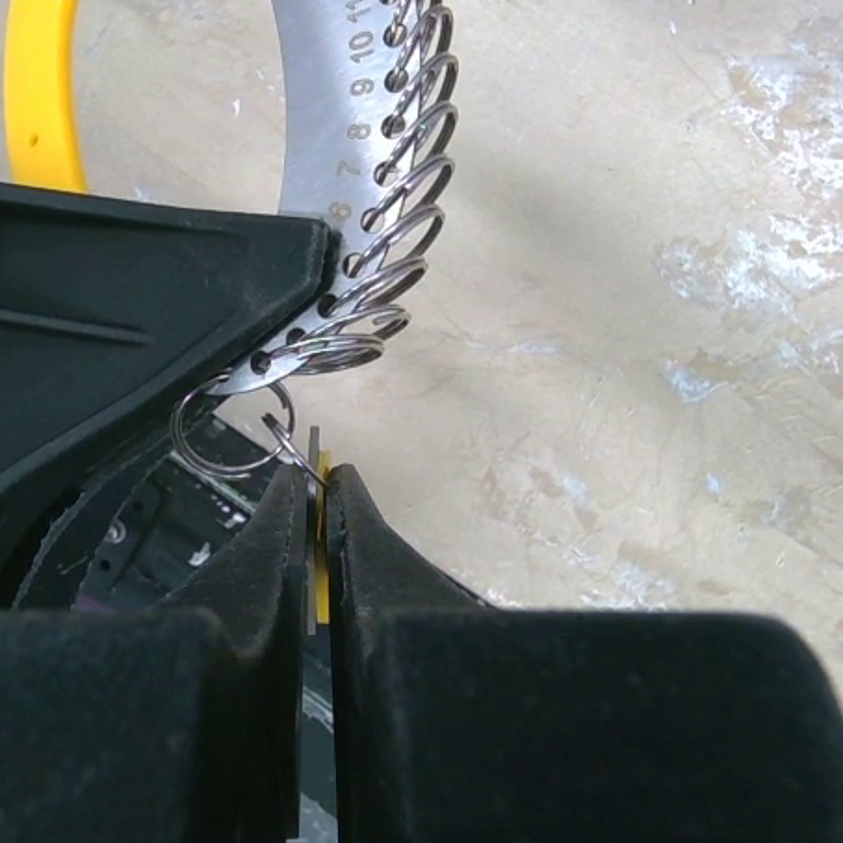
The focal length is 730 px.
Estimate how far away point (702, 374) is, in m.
0.332
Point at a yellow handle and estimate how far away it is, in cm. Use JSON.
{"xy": [39, 39], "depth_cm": 15.0}
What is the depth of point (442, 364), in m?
0.361
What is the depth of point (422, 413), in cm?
36.6
